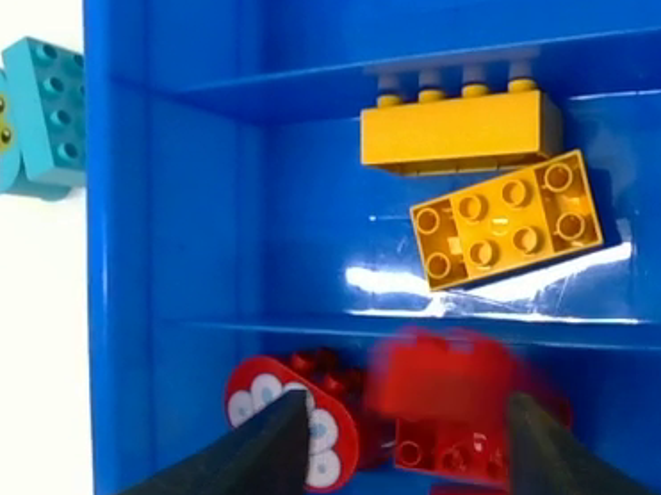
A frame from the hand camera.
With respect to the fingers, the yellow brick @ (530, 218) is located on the right.
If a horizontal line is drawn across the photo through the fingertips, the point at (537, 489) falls below it.
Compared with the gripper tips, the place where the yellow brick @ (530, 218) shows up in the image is higher.
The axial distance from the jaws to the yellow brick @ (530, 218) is 9 cm.
